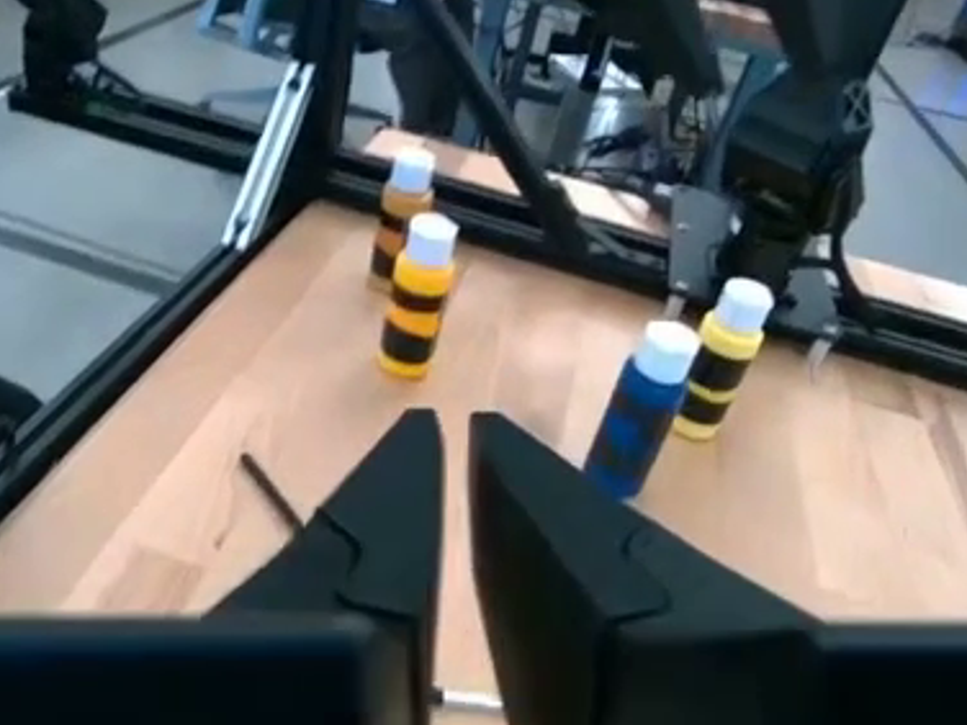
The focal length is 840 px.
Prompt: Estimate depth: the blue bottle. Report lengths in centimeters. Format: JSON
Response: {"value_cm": 41.6}

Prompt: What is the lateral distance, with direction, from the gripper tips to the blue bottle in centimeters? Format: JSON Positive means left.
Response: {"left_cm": -12.3}

